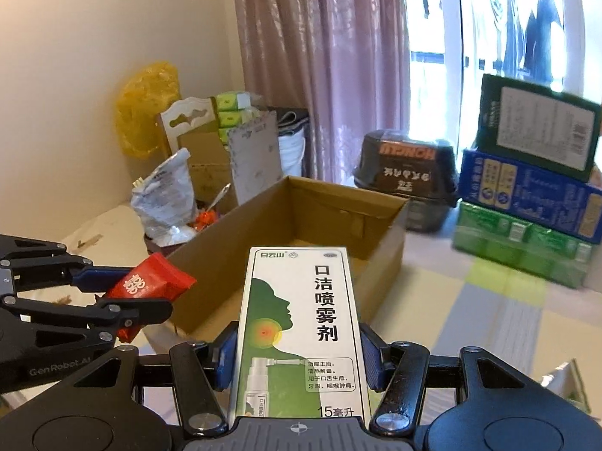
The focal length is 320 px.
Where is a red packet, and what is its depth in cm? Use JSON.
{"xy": [155, 278], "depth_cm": 19.9}
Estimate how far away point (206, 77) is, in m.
1.638
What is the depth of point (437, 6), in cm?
107.9
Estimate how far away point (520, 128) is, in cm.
35.2
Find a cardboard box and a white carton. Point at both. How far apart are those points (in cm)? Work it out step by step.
Cardboard box: pixel (571, 206), depth ≈ 34.9 cm
White carton: pixel (300, 355), depth ≈ 11.5 cm
Gap in the image plane ≈ 42.6 cm
Depth gap = 34.9 - 11.5 = 23.4 cm
Total distance = sqrt(gap in the image plane^2 + depth gap^2) = sqrt(42.6^2 + 23.4^2) = 48.6 cm
